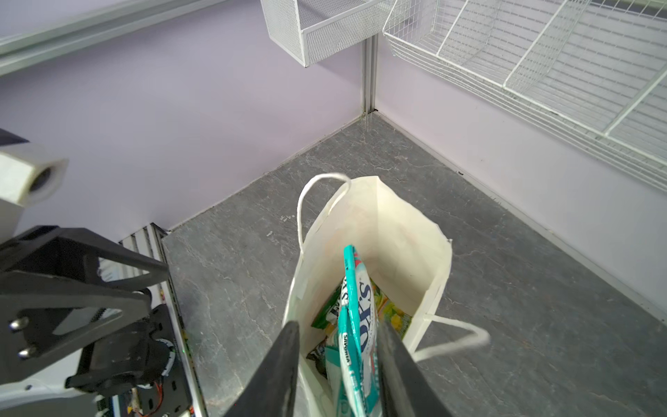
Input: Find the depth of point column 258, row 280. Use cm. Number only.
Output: 51.1
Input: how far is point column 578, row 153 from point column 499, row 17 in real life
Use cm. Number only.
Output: 26.5
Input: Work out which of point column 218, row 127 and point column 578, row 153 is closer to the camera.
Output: point column 578, row 153
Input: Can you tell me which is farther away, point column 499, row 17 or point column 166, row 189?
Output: point column 166, row 189
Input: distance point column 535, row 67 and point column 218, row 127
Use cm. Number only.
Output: 65.0
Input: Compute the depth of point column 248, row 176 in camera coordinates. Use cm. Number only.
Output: 69.7
